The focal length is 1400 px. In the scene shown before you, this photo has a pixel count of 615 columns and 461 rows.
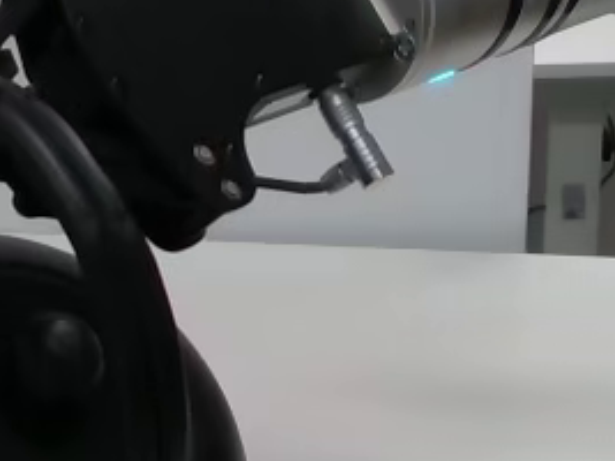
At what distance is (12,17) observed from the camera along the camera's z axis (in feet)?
0.950

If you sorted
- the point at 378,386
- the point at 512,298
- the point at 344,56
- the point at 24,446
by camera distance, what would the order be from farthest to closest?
the point at 512,298
the point at 378,386
the point at 344,56
the point at 24,446

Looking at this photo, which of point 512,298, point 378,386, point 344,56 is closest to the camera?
point 344,56

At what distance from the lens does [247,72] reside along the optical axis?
0.304 meters

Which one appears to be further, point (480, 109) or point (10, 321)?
point (480, 109)

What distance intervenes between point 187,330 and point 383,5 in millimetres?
401

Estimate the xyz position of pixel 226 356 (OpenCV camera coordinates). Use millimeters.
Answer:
(-38, 60, 669)

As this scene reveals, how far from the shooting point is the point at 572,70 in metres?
1.774

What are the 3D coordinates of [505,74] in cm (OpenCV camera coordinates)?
(11.1, -8.8, 80.3)

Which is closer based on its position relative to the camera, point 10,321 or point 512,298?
point 10,321

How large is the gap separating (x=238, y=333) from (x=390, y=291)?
0.100 metres

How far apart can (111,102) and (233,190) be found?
0.033m

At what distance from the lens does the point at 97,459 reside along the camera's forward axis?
0.285m

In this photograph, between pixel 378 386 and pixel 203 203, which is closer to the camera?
pixel 203 203

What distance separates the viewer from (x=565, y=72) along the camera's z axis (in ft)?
5.817

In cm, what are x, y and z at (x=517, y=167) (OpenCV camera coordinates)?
(12.0, -3.6, 82.0)

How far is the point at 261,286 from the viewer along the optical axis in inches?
30.14

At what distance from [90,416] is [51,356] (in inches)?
0.58

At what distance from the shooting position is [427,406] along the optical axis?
1.999 ft

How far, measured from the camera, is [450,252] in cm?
82.0

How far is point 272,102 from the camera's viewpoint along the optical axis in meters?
0.312

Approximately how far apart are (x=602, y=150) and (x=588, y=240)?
126mm

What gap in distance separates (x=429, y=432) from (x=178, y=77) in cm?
32.3
